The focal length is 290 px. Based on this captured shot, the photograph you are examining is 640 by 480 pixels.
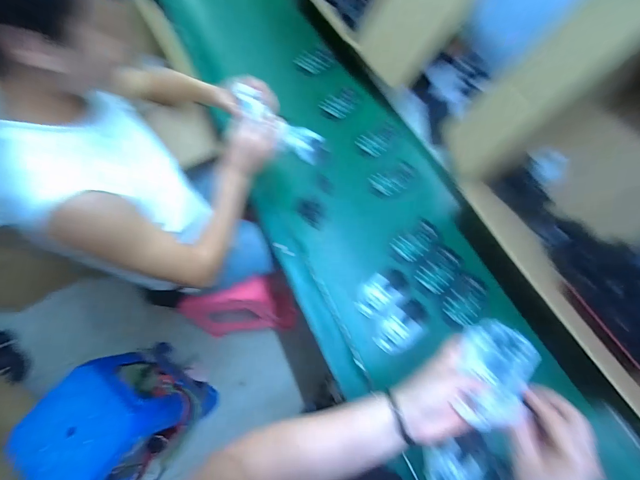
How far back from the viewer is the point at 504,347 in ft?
1.152

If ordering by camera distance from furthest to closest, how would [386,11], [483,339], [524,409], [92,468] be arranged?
[92,468] → [386,11] → [483,339] → [524,409]

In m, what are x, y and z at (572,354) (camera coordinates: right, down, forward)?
(0.427, 0.194, 0.494)

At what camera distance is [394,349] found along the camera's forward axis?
55.1 cm

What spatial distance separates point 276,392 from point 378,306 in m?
0.889

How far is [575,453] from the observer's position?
0.943ft

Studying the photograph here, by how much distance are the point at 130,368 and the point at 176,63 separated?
103.1 cm

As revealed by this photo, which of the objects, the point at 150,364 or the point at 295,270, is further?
the point at 150,364

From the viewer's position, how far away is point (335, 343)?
1.881 ft

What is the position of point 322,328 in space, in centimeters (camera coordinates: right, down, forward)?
(0.4, 17.7, 58.5)

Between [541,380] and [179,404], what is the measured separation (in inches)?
42.94

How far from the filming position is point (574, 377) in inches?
20.73

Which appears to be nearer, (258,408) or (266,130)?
(266,130)

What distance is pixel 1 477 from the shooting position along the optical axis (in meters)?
0.900

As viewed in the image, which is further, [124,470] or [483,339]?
[124,470]

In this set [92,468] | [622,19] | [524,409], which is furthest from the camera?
[92,468]

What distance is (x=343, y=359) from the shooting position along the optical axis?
22.08 inches

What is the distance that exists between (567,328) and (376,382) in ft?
1.067

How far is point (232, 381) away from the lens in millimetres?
1239

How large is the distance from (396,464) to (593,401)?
35.7 cm

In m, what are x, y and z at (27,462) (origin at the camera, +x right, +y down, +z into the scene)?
(-0.766, 0.584, 0.764)

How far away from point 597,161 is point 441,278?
555 mm

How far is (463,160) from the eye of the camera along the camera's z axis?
61.5 cm
